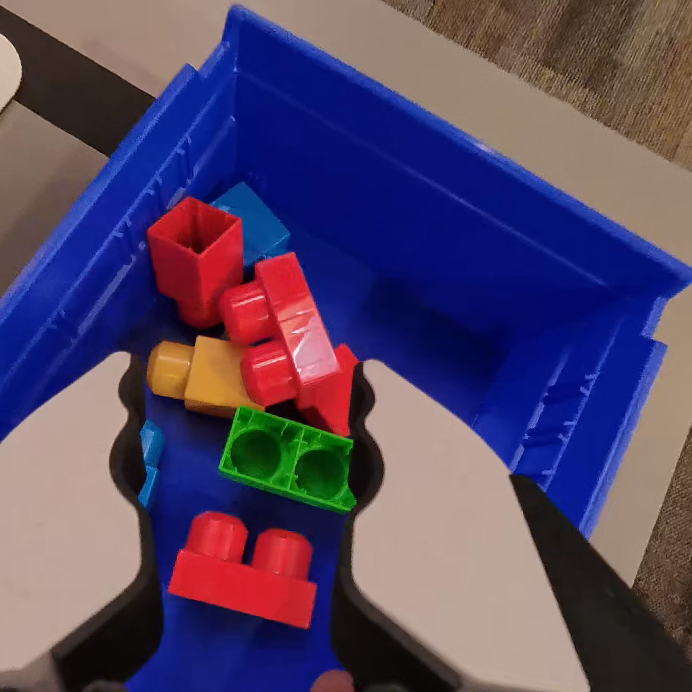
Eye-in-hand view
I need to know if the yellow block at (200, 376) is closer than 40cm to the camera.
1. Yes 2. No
1. Yes
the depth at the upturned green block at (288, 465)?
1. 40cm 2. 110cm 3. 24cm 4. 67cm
3. 24cm
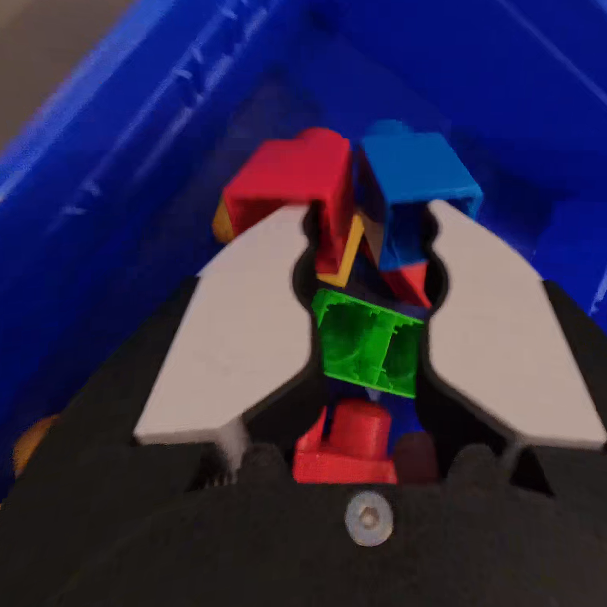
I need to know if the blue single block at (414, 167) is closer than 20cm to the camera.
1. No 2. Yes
2. Yes
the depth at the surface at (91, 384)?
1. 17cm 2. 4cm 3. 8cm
3. 8cm
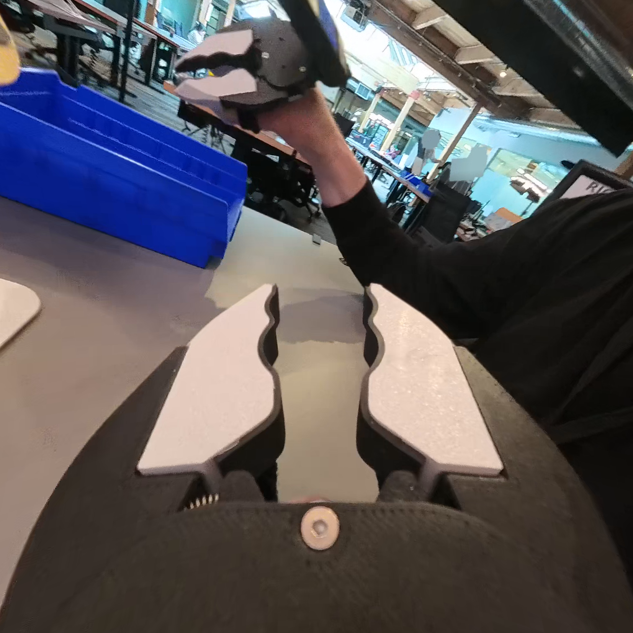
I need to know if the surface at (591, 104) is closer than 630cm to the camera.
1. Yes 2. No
1. Yes
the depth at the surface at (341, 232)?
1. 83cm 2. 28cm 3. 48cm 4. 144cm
3. 48cm
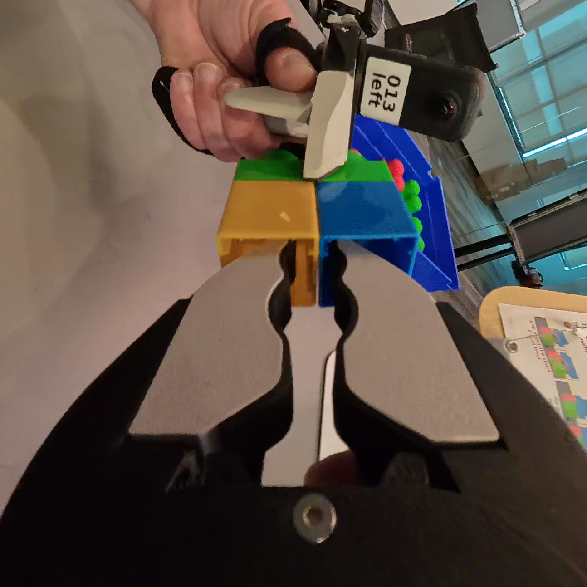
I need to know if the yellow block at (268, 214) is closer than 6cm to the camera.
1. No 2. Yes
1. No
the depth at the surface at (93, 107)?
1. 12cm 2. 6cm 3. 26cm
3. 26cm
